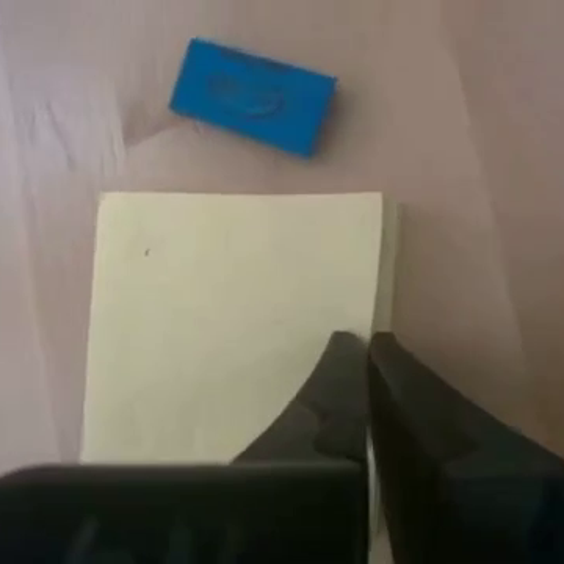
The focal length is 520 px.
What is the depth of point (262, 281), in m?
0.107
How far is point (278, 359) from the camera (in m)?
0.107
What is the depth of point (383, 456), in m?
0.089
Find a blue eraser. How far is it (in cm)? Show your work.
Position in the image: (253, 94)
Edges: (241, 133), (264, 58)
Size in pixels = sqrt((264 - 241)**2 + (133 - 58)**2) = 78 px
Real size ~ 1.6 cm
Depth = focal length * real size / size in pixels = 520 * 1.6 / 78 = 10.7 cm
